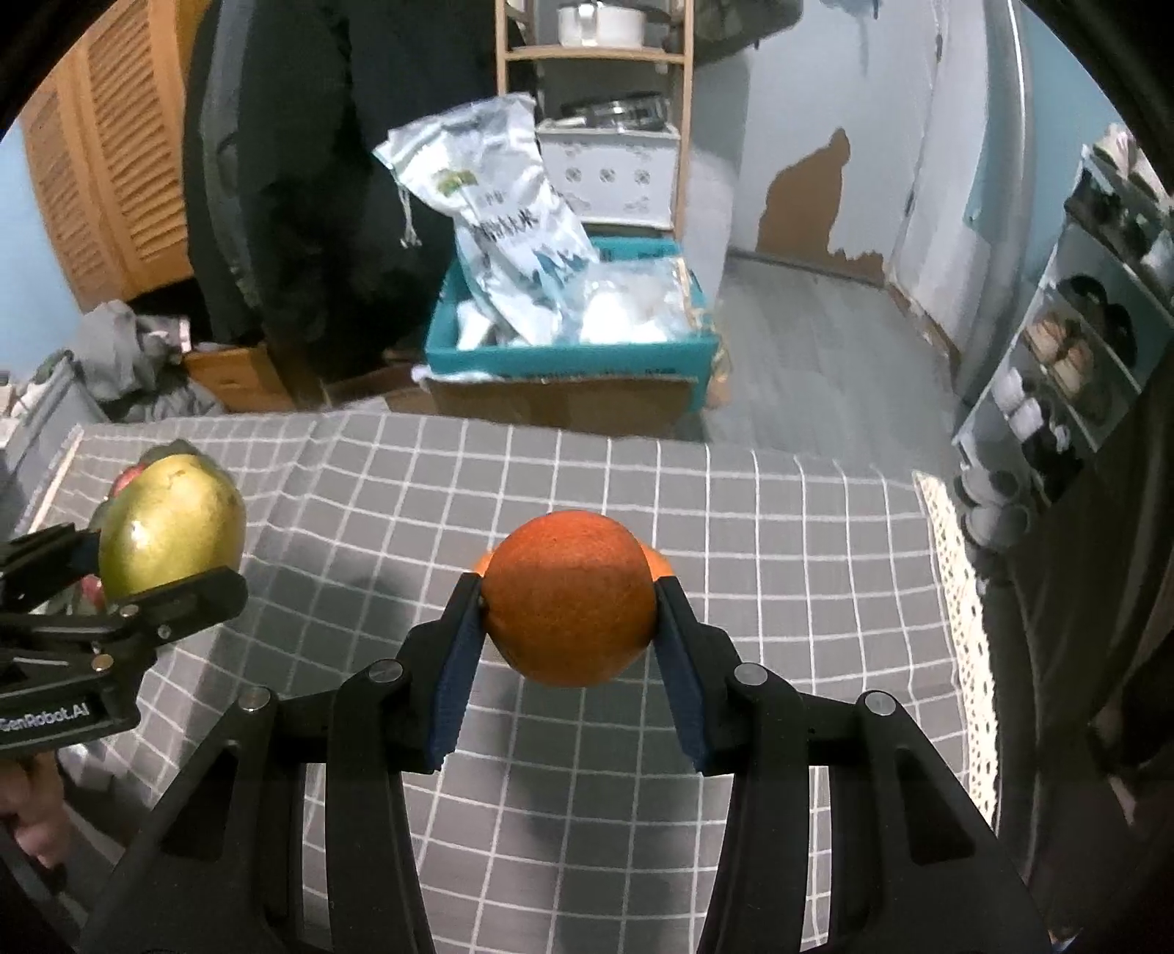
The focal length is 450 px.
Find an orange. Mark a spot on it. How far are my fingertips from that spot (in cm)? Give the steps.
Where the fingertips would meet: at (571, 599), depth ≈ 12.9 cm
Orange: at (569, 594), depth ≈ 9.7 cm
Ahead = object depth - fingertip depth = 9.7 - 12.9 = -3.2 cm
Right of the fingertips ≈ -0.1 cm
Down from the fingertips ≈ -1.0 cm
Distance = √(ahead² + right² + down²) = √((-3.2)² + (-0.1)² + (-1.0)²) = 3.4 cm
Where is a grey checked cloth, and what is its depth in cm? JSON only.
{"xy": [569, 829], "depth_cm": 20.7}
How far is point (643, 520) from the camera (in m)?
0.34
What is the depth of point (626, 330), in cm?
52.7
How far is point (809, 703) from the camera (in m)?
0.07
